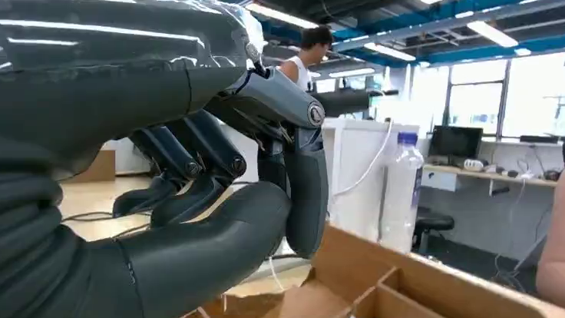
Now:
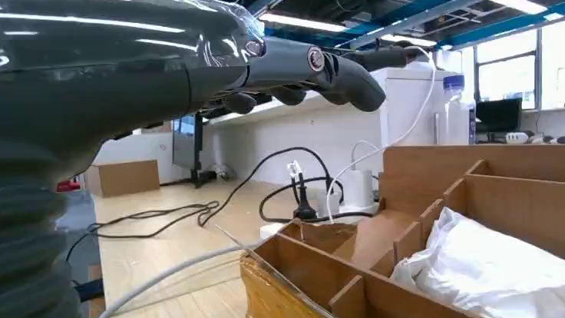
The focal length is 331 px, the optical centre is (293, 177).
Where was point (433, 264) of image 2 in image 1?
out of view
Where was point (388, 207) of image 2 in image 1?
[316, 278]
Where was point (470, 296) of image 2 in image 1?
out of view
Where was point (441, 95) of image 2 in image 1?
[394, 149]
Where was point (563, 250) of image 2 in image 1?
out of view
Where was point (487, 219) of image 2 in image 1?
out of view
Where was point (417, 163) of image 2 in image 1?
[344, 248]
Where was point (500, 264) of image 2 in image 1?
out of view
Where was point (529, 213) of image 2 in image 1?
out of view
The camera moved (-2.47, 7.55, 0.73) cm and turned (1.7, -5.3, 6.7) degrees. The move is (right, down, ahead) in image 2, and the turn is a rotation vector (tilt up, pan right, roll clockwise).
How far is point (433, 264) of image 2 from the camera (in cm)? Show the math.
Match in image 1: out of view, so can't triangulate
Depth ~ 18.0 cm
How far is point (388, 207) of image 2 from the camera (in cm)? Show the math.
Match in image 1: (316, 278)
Lens distortion: small
Corrected for the turn = (316, 278) rotated by (-1.7, 5.3, -6.7) degrees = (360, 285)
Parallax in y = 285 - 207 = 78 px
Pixels from centre = 285 - 177 = 108 px
Depth = (focal length * move down - pixels from centre * move ahead) / parallax = (331 * 7.55 - 108 * 0.73) / 78 = (2499.05 - 78.84) / 78 = 2420.21 / 78 = 31.0 cm
